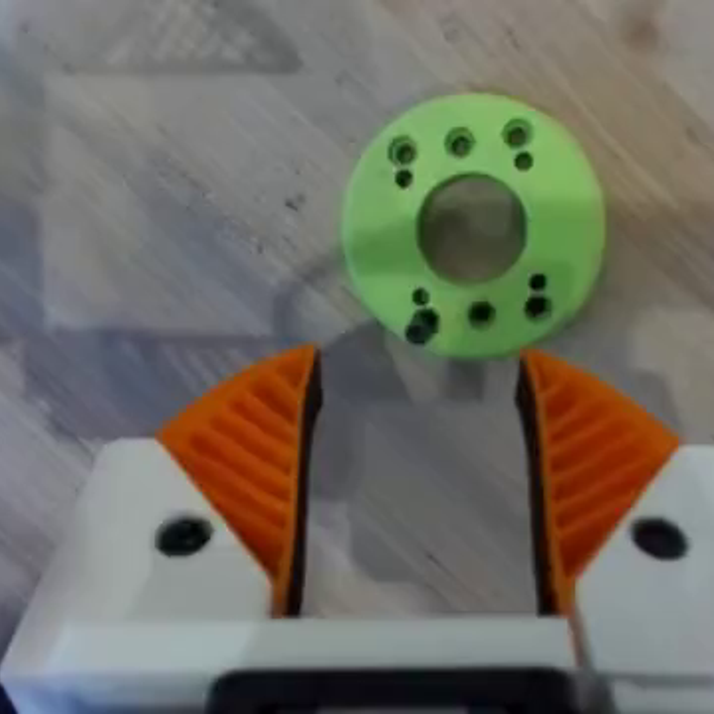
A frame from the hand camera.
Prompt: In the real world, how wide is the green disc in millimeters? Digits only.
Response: 87

